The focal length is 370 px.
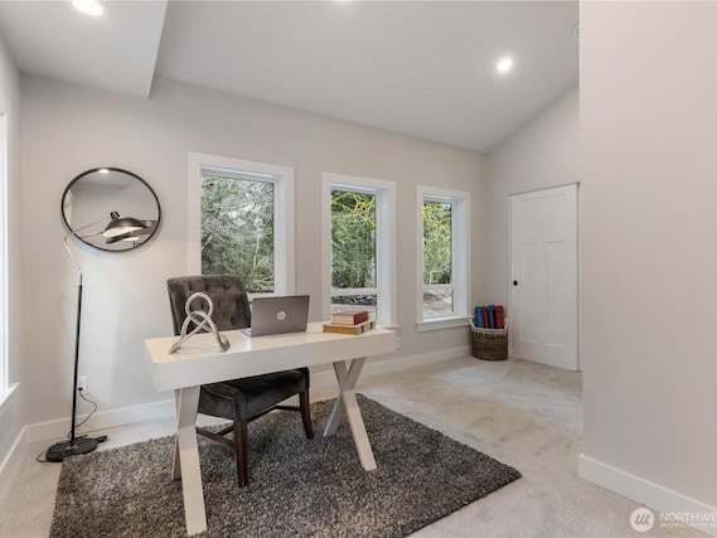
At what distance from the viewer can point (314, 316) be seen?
10.9 ft

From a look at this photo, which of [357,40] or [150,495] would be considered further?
[357,40]

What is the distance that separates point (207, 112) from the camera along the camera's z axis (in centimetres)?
285

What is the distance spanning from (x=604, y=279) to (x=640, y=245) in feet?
0.71

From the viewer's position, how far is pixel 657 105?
1700mm

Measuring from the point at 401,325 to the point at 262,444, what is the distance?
2.06 meters

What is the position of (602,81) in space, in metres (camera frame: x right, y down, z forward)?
(1.18, -0.91, 1.87)

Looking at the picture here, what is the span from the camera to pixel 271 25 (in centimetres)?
246

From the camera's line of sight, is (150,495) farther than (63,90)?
No

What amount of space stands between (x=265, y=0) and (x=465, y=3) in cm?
135

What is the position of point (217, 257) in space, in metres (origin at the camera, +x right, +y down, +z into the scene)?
(-1.15, -0.09, 3.00)

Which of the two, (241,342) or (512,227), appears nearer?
(241,342)

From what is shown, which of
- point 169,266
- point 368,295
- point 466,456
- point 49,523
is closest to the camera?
point 49,523

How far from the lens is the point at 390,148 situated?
388 cm

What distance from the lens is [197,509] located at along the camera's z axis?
1.50m

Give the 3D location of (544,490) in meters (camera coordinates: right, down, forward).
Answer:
(0.88, 1.06, 1.82)

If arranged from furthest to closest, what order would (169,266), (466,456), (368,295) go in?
(368,295), (169,266), (466,456)

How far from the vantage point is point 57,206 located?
232cm

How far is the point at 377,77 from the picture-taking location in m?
3.12

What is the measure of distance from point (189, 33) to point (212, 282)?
1633 mm

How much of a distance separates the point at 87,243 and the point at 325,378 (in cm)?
213

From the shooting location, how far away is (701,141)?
1579 millimetres

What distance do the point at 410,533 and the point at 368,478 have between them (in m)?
0.40
